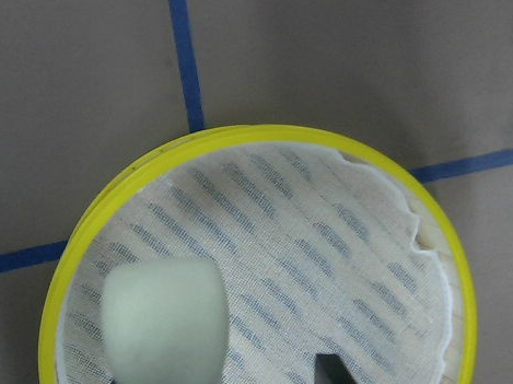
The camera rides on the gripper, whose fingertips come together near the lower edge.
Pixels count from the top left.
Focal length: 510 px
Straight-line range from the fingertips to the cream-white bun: 3.3 centimetres.
